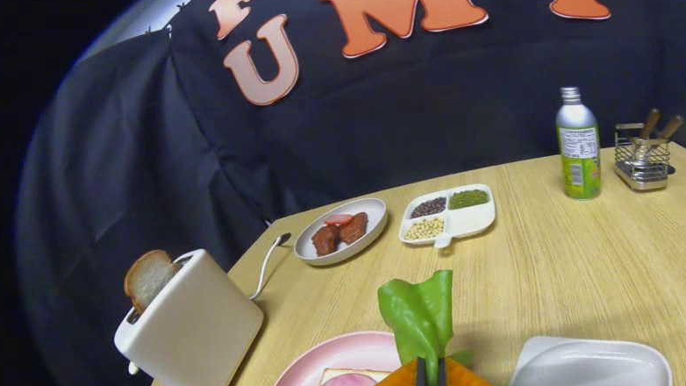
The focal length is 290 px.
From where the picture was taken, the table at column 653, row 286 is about 14.0cm away.
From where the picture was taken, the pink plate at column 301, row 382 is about 24.2cm away.
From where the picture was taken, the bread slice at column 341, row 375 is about 22.1cm away.
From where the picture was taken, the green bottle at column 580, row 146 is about 27.9cm away.
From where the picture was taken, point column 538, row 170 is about 45.4cm away.
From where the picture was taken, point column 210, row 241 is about 102.1cm away.
